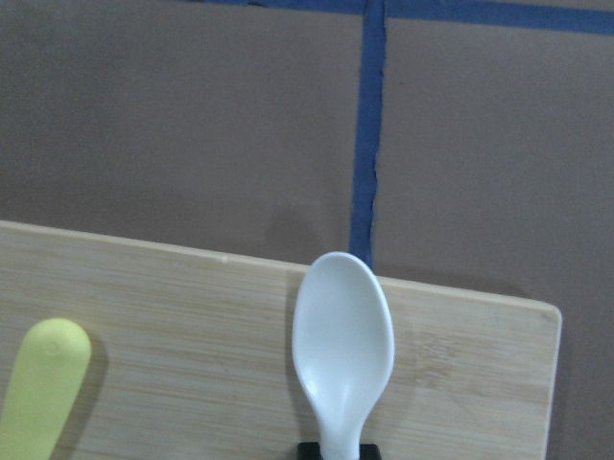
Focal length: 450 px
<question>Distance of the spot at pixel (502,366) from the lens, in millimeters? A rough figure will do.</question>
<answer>It's roughly 156 mm from the lens.</answer>
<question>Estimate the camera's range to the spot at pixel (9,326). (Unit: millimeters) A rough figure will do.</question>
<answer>I'd say 156 mm.</answer>
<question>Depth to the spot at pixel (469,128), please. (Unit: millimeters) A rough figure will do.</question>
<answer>That's 175 mm.</answer>
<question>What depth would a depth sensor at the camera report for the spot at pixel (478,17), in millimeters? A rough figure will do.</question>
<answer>I'd estimate 177 mm.</answer>
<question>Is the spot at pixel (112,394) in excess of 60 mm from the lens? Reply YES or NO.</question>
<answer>YES</answer>
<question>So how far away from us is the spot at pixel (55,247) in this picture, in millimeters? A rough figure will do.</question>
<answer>I'd estimate 158 mm.</answer>
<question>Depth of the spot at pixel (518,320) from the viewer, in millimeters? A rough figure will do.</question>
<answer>Approximately 156 mm.</answer>
